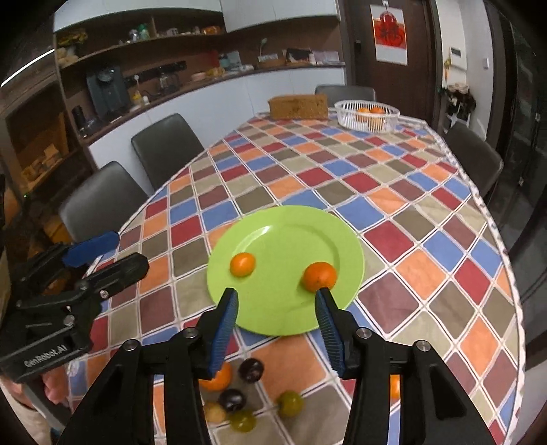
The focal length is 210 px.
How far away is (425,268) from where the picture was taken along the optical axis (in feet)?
0.84

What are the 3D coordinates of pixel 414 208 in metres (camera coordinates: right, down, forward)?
(0.268, -0.052, 0.344)

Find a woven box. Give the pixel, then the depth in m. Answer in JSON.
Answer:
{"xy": [297, 106], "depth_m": 0.773}

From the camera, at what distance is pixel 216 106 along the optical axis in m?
1.32

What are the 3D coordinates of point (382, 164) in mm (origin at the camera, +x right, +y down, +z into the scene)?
(269, -184, 470)

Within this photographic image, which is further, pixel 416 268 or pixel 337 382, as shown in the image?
pixel 416 268

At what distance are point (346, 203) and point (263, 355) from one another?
295mm

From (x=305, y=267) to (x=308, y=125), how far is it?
25.77 inches

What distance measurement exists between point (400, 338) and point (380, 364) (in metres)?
0.20

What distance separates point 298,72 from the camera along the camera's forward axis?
4.642 ft

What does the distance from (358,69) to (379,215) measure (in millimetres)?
2122

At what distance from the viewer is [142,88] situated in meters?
1.03

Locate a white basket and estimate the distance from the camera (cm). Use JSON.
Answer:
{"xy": [368, 115], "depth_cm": 56.9}

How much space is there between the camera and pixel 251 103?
1.72 meters

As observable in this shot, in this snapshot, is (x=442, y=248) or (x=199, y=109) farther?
(x=199, y=109)

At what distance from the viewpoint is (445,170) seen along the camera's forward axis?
42.7 centimetres

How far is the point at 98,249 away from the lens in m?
0.14

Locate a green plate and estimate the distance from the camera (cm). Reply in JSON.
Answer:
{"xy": [291, 226], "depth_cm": 34.4}

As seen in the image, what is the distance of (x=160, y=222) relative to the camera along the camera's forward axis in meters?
0.43

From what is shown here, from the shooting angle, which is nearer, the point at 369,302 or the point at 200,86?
the point at 369,302
